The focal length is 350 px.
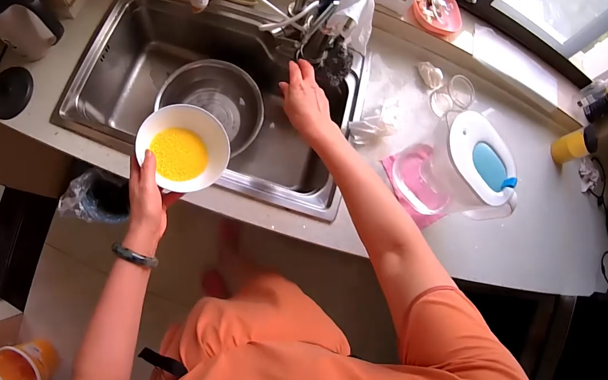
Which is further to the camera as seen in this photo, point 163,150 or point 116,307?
point 163,150

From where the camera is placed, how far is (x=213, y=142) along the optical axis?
51.7 centimetres

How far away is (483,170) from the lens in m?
0.57

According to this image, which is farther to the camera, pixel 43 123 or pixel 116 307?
pixel 43 123

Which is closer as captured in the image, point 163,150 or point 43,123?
point 163,150

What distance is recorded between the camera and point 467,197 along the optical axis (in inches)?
27.35

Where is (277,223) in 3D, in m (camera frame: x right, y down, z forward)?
(-0.053, 0.069, 0.708)

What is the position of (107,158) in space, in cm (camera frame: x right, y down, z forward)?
(-41.2, -5.6, 64.2)

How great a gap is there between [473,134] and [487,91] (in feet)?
1.63

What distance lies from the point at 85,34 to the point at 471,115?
2.882ft

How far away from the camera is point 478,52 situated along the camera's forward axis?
0.81 m

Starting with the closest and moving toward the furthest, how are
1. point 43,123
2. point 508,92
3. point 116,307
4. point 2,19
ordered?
1. point 116,307
2. point 2,19
3. point 43,123
4. point 508,92

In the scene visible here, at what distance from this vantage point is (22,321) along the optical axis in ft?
3.72

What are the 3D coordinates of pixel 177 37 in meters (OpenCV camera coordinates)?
(-0.436, -0.536, 1.072)

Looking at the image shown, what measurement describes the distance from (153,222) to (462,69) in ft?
2.93

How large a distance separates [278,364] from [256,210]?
387mm

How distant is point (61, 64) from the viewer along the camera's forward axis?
628 millimetres

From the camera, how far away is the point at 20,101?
578 millimetres

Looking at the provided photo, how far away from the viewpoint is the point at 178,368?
441mm

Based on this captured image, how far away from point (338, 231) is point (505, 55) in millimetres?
704

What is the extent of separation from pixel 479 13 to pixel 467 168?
57.2 centimetres

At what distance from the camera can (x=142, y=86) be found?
872 mm

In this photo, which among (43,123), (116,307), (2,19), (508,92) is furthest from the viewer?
(508,92)
